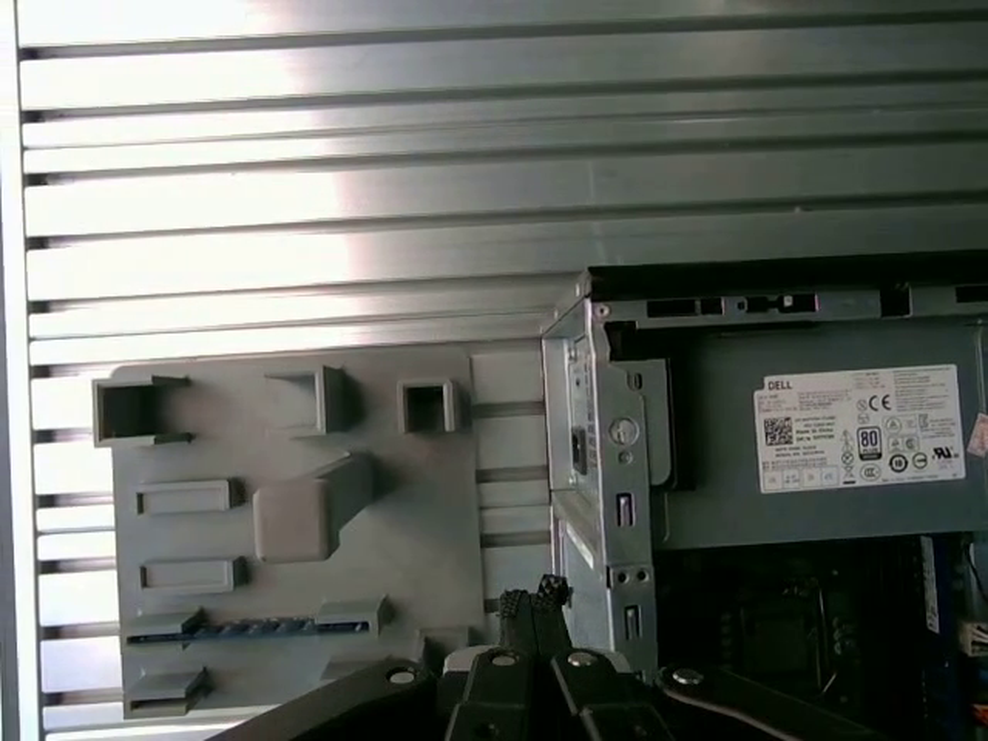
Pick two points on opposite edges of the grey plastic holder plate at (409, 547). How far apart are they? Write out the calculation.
Physical size ≈ 21.7 cm
Edge pixels: (117, 540), (478, 518)
Size in pixels = √((478 − 117)² + (540 − 518)²) = 362 px
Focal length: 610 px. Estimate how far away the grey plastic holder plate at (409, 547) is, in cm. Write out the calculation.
Depth = focal length × physical size / size in pixels = 610 × 21.7 / 362 = 36.6 cm
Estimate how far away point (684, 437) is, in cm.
21.3
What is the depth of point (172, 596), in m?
0.362
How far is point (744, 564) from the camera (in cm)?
35.9
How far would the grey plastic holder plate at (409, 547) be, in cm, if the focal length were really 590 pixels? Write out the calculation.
Depth = focal length × physical size / size in pixels = 590 × 21.7 / 362 = 35.4 cm
